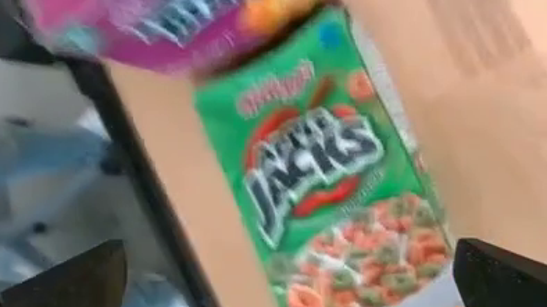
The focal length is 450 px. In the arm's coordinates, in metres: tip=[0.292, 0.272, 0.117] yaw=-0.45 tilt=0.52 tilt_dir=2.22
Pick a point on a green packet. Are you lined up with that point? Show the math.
Green packet: at (332, 192)
Going straight down, the gripper lands at: (353, 210)
Error right in the image ≈ -0.008 m
Error up in the image ≈ 0.006 m
Image right, in the arm's axes = (cos(yaw), sin(yaw)) = (cos(-0.45), sin(-0.45)) = (0.900, -0.435)
Image up, in the arm's axes = (-sin(yaw), cos(yaw)) = (0.435, 0.900)
Move = error right · image right + error up · image up = -0.008 · (0.900, -0.435) + 0.006 · (0.435, 0.900) = (-0.005, 0.009) m
Goal = tip + move = (0.292, 0.272) + (-0.005, 0.009) = (0.287, 0.281) m
Length of the move = √((-0.005)² + 0.009²) = 0.010 m
Lined up (within 0.02 m)? 0.010 < 0.02, so yes
